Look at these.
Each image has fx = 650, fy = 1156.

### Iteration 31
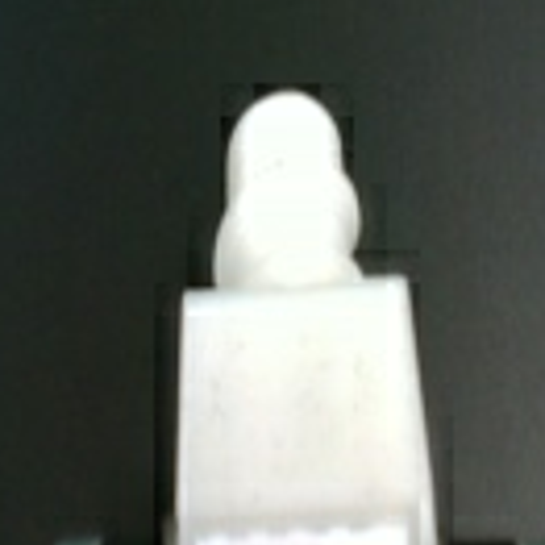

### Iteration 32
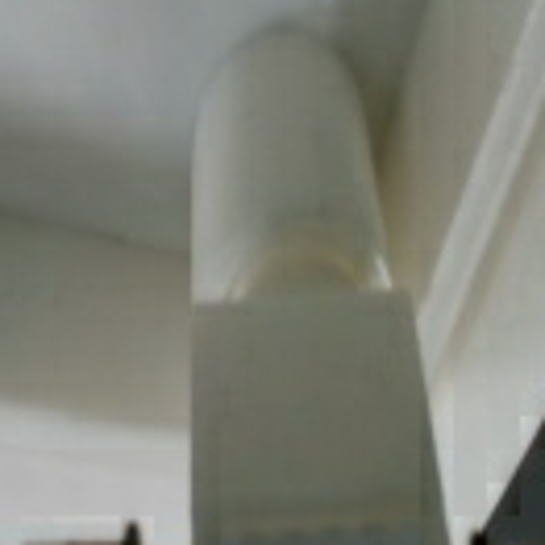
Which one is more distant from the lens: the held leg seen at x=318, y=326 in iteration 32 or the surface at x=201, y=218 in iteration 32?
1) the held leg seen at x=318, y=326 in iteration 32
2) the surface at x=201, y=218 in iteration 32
2
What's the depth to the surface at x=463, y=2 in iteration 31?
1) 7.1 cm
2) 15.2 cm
2
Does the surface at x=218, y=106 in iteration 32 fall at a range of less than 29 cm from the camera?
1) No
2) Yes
2
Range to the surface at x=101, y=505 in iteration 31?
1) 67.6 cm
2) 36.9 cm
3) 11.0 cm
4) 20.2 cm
3
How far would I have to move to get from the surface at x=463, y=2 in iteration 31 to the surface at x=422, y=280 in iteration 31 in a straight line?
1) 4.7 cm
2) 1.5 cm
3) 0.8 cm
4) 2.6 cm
1
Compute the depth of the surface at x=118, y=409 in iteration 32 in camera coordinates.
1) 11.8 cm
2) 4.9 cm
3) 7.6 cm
1
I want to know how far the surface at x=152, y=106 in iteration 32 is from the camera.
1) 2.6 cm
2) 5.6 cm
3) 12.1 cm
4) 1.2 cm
3
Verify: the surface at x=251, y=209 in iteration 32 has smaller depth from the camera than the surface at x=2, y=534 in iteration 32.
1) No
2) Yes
2
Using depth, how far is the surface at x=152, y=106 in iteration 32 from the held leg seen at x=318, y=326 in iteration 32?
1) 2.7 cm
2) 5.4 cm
2
